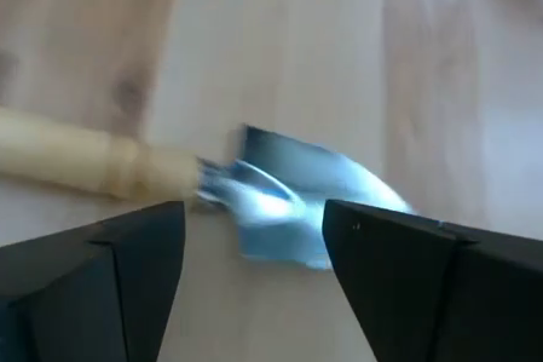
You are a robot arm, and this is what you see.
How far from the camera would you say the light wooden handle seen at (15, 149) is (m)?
It's roughly 0.112 meters from the lens.
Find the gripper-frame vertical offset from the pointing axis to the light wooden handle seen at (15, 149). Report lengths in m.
Moving 0.018 meters up aligns it.
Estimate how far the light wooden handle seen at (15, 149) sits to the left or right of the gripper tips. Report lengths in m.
About 0.069 meters left, I think.
